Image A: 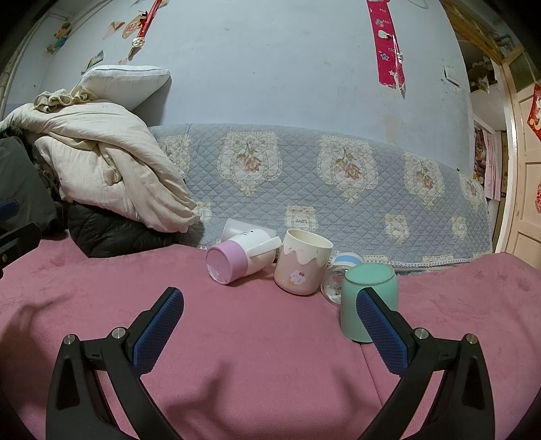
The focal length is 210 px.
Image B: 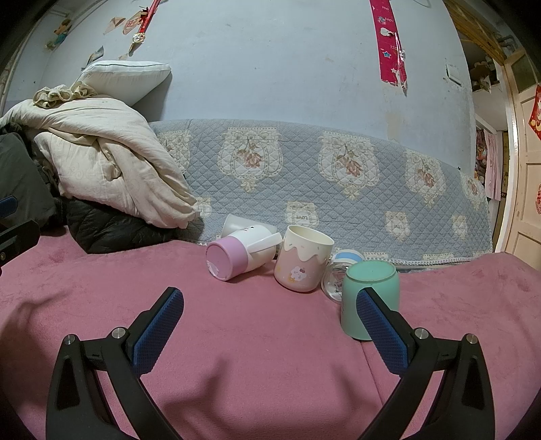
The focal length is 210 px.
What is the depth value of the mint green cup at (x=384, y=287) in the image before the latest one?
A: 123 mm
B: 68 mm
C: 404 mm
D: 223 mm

D

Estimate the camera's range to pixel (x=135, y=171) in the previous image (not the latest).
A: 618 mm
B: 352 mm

B

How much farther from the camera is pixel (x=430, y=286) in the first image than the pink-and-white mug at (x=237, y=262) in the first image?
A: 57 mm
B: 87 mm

A

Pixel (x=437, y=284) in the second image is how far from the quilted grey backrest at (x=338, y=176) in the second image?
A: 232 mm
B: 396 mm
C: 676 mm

B

